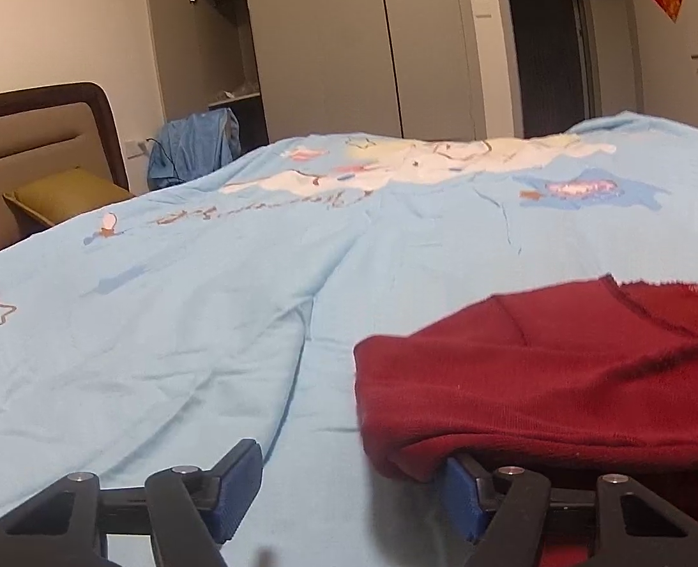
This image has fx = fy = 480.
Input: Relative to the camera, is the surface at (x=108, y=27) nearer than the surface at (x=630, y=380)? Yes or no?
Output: no
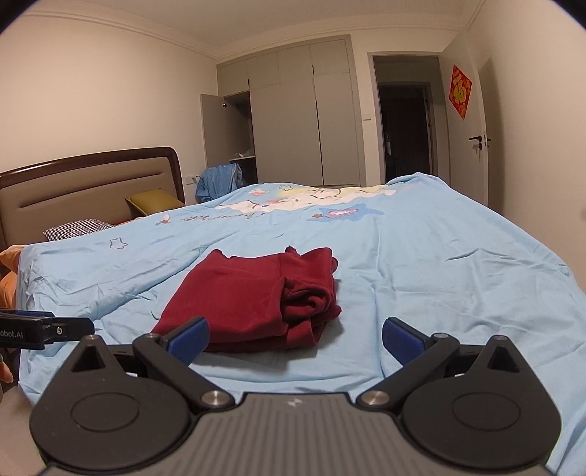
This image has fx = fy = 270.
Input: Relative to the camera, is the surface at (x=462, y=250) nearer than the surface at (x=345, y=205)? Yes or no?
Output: yes
